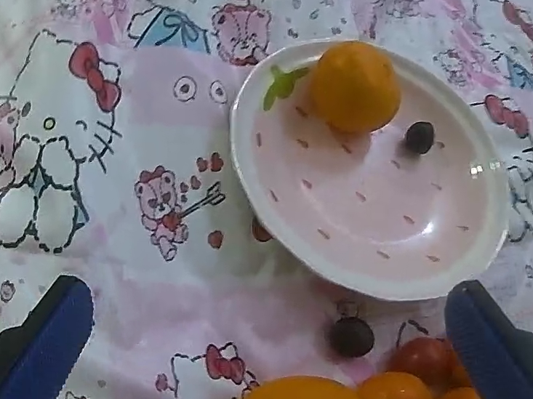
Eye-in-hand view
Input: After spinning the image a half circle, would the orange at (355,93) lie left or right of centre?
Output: left
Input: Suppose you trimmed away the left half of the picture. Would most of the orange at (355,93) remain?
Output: yes
